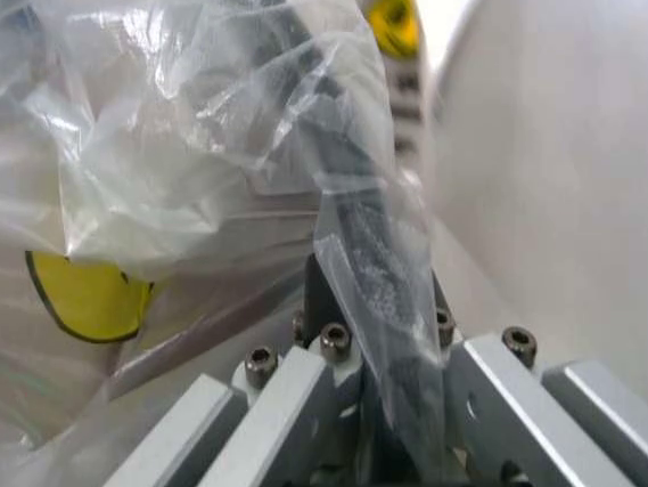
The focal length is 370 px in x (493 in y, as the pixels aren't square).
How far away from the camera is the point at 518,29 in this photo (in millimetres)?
346

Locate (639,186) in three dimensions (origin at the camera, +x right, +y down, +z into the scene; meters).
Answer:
(0.285, -0.039, 0.339)

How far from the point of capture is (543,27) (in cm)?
33.4

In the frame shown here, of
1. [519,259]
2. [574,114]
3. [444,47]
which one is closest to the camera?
[444,47]

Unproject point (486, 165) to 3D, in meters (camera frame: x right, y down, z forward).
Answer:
(0.179, -0.064, 0.411)

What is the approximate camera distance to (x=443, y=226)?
0.471m

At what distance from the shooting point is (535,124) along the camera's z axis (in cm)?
36.8

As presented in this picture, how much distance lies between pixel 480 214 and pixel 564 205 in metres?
0.085

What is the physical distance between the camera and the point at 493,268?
1.486ft

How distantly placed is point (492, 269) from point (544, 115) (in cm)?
15.0

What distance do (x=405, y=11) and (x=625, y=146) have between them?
0.223 metres

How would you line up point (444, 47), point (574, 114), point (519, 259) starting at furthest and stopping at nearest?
point (519, 259) → point (574, 114) → point (444, 47)

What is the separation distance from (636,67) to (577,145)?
0.203 feet

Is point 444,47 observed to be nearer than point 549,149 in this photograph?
Yes

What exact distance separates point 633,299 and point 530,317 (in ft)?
0.327

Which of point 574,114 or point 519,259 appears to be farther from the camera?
point 519,259

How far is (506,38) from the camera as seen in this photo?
1.161 ft

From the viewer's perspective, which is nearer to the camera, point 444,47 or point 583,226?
point 444,47

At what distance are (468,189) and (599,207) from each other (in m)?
0.124

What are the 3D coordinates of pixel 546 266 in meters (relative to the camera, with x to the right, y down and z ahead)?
(0.246, 0.019, 0.416)

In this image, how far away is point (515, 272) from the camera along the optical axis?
0.439m

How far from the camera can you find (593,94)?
332mm

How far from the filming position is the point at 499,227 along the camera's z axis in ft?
1.411
